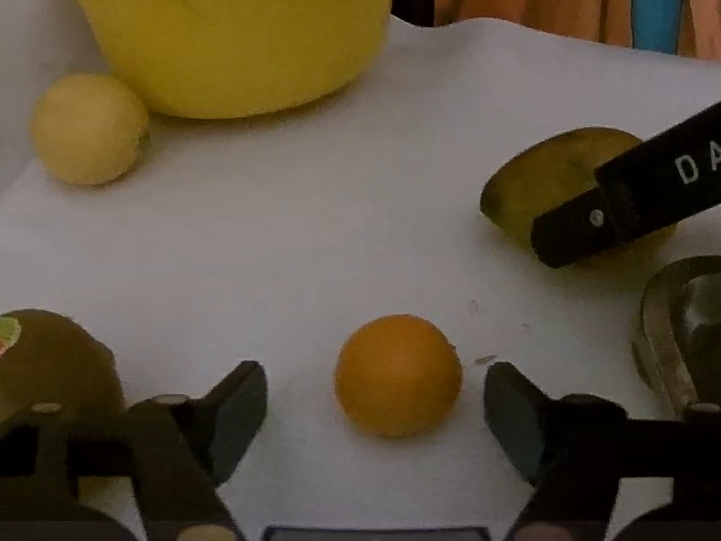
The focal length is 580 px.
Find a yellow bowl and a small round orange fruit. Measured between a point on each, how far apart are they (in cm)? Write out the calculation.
Yellow bowl: at (277, 31), depth ≈ 25.1 cm
Small round orange fruit: at (398, 369), depth ≈ 14.6 cm
Gap in the image plane ≈ 13.8 cm
Depth gap = 25.1 - 14.6 = 10.5 cm
Distance = sqrt(gap in the image plane^2 + depth gap^2) = sqrt(13.8^2 + 10.5^2) = 17.3 cm
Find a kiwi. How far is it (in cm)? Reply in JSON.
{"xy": [36, 355], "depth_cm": 12.7}
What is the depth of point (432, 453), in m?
0.155
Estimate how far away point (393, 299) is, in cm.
20.3
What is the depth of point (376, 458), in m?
0.154
